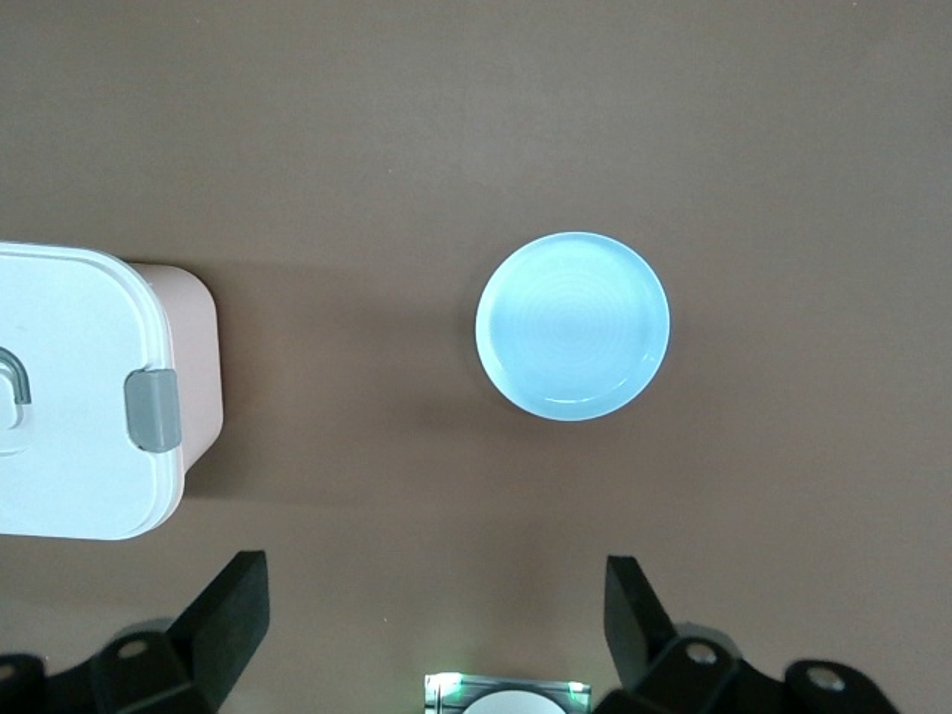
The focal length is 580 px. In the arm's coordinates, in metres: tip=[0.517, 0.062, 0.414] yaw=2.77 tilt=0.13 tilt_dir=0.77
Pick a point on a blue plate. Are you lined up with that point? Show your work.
Blue plate: at (573, 323)
Going straight down, the gripper lands at: (486, 324)
Gap right in the image ≈ 0.085 m
Gap up in the image ≈ 0.000 m
Image right, in the arm's axes = (cos(yaw), sin(yaw)) = (cos(2.77), sin(2.77)) = (-0.932, 0.363)
Image up, in the arm's axes = (-sin(yaw), cos(yaw)) = (-0.363, -0.932)
Move = gap right · image right + gap up · image up = 0.085 · (-0.932, 0.363) + 0.000 · (-0.363, -0.932) = (-0.079, 0.031) m
Target = tip + move = (0.517, 0.062) + (-0.079, 0.031) = (0.438, 0.093) m
Distance to move = √((-0.079)² + 0.031²) = 0.085 m
Lined up (within 0.02 m)? 0.085 ≥ 0.02, so no
